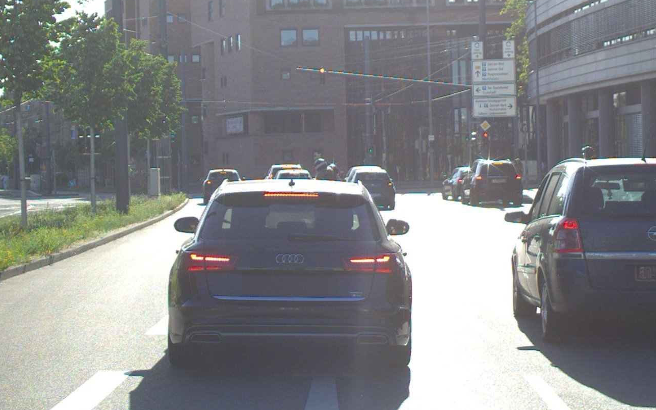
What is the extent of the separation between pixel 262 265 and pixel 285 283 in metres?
0.21

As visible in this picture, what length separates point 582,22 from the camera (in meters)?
73.8

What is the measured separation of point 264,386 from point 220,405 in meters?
0.97

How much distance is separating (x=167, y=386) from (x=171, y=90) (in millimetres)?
44789

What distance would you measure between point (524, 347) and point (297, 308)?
3.67 meters

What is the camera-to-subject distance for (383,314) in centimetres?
1214

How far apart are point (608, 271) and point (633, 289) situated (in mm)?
247

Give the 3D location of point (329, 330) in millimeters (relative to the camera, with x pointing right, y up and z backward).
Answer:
(7, -848, -11952)

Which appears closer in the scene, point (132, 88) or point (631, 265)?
point (631, 265)

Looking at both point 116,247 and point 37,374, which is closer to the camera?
point 37,374

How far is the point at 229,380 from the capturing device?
41.9ft

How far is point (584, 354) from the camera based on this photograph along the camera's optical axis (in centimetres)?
1466

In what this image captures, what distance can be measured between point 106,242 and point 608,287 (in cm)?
1971

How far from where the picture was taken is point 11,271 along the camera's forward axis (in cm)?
2368

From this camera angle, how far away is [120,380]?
1271 cm

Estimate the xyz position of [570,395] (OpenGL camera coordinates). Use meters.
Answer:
(1.67, -1.30, -11.97)

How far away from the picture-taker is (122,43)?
4559 cm

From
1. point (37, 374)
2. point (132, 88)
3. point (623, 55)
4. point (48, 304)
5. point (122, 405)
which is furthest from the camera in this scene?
point (623, 55)

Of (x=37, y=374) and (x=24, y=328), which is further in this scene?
(x=24, y=328)

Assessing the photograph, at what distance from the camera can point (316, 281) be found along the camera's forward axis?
1213 centimetres

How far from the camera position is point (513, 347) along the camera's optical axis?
1534 centimetres

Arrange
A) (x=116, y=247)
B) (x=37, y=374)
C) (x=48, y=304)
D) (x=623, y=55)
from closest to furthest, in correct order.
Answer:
1. (x=37, y=374)
2. (x=48, y=304)
3. (x=116, y=247)
4. (x=623, y=55)

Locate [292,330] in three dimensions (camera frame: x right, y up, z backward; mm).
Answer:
(-244, -855, -12031)
